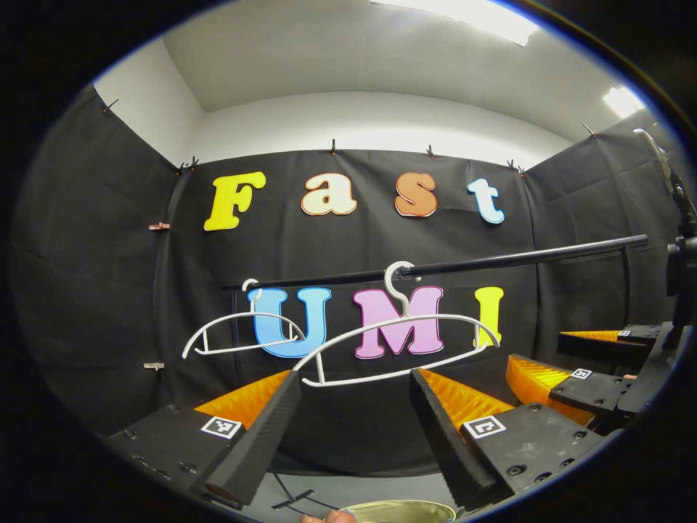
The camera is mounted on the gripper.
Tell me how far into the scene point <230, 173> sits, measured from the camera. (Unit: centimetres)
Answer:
97.5 cm
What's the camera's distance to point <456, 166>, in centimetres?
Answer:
102.8 cm
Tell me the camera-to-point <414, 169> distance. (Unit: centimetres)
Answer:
101.4 cm
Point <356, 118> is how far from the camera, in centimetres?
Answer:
147.9 cm
